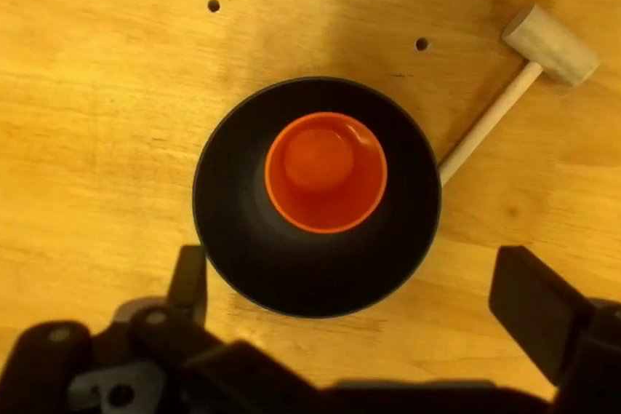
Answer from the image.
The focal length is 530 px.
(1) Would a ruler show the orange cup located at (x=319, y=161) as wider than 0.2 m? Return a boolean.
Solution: False
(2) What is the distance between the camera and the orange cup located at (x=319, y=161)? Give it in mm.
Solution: 427 mm.
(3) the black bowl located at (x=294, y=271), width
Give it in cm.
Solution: I'd say 17.2 cm.
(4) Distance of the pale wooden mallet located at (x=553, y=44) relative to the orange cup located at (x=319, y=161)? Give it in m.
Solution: About 0.181 m apart.
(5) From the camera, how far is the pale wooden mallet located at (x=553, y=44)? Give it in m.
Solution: The depth is 0.369 m.
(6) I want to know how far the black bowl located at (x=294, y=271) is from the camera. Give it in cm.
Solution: Somewhere near 43.0 cm.
